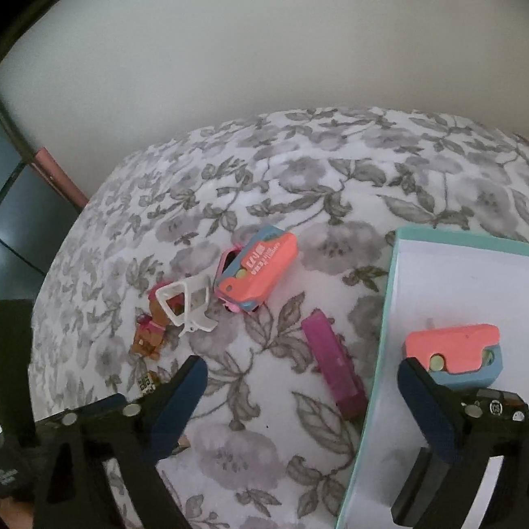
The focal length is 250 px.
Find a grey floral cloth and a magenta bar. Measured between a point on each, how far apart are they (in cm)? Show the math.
Grey floral cloth: pixel (337, 171), depth: about 25.6 cm
Magenta bar: pixel (335, 365), depth: about 17.2 cm
Offset across the image: about 18.5 cm
Depth offset = 25.6 - 17.2 = 8.4 cm
Total distance = sqrt(offset across the image^2 + depth offset^2) = sqrt(18.5^2 + 8.4^2) = 20.3 cm
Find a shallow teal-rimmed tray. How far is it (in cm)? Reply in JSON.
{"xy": [389, 285], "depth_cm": 15.8}
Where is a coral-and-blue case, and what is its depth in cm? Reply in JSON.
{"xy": [453, 352], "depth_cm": 13.5}
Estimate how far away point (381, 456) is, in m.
0.135
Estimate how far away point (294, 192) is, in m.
0.264
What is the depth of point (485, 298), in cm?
16.0
